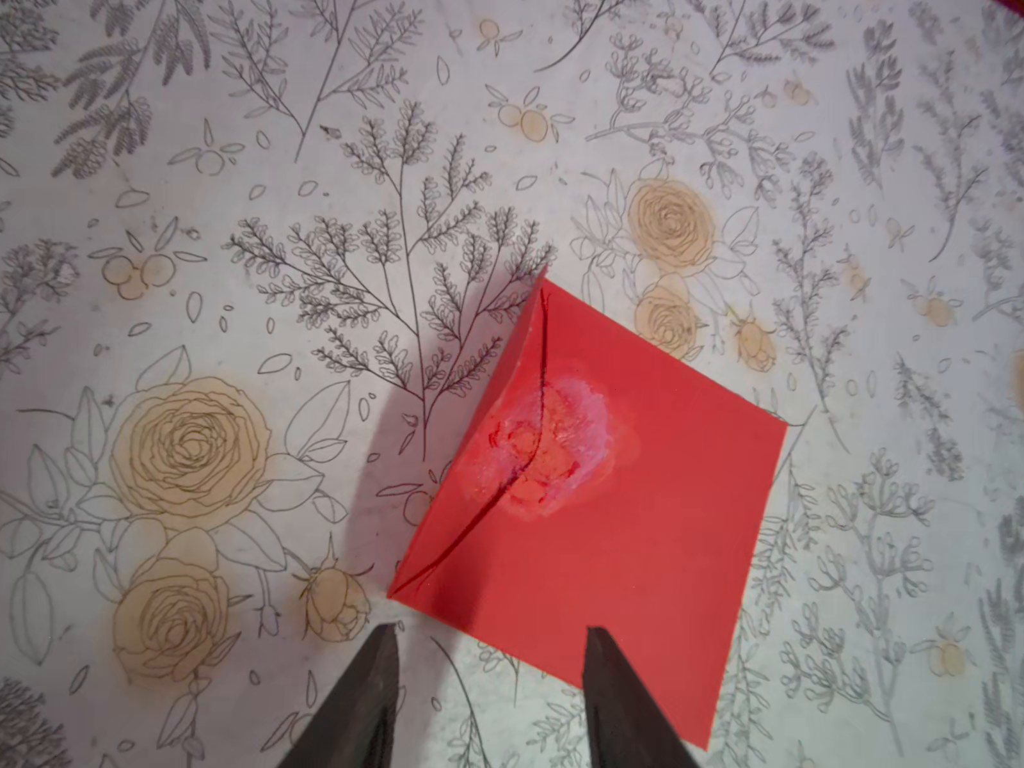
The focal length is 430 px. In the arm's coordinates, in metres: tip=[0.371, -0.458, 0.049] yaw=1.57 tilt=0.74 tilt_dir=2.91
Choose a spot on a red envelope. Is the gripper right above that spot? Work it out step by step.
Red envelope: pixel (592, 521)
Where the gripper would land: (489, 622)
Error right in the image: about 0.029 m
Error up in the image: about 0.024 m
Image right, in the arm's axes = (cos(yaw), sin(yaw)) = (cos(1.57), sin(1.57)) = (0.001, 1.000)
Image up, in the arm's axes = (-sin(yaw), cos(yaw)) = (-1.000, 0.001)
Move = error right * image right + error up * image up = 0.029 * (0.001, 1.000) + 0.024 * (-1.000, 0.001) = (-0.024, 0.029) m
New position = tip + move = (0.371, -0.458) + (-0.024, 0.029) = (0.347, -0.429) m
Length of the move = sqrt((-0.024)^2 + 0.029^2) = 0.038 m
Lined up (within 0.02 m)? 0.038 >= 0.02, so no
